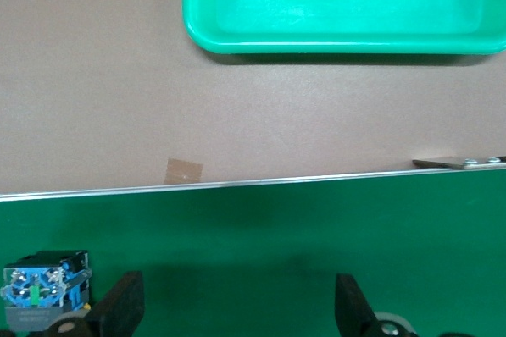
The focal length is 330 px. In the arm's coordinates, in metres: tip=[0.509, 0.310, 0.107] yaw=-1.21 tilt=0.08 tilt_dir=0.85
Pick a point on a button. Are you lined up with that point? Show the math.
Button: pixel (41, 289)
Where the gripper would land: (249, 254)
Offset right in the picture: about -0.119 m
Offset up in the picture: about -0.012 m
Picture right, in the arm's axes = (cos(yaw), sin(yaw)) = (cos(-1.21), sin(-1.21)) = (0.353, -0.936)
Picture up, in the arm's axes = (-sin(yaw), cos(yaw)) = (0.936, 0.353)
Move = offset right * picture right + offset up * picture up = -0.119 * (0.353, -0.936) + (-0.012) * (0.936, 0.353) = (-0.053, 0.107) m
New position = tip + move = (0.509, 0.310) + (-0.053, 0.107) = (0.456, 0.417) m
Length of the move = sqrt((-0.053)^2 + 0.107^2) = 0.119 m
Lined up (within 0.02 m)? 0.119 >= 0.02, so no
